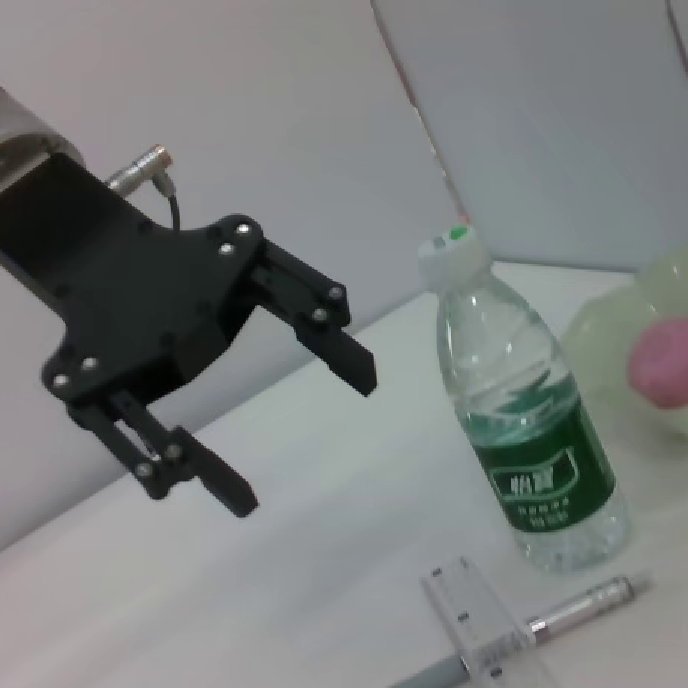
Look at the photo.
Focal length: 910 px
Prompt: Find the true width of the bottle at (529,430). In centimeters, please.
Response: 5.8

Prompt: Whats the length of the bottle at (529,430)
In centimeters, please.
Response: 17.9

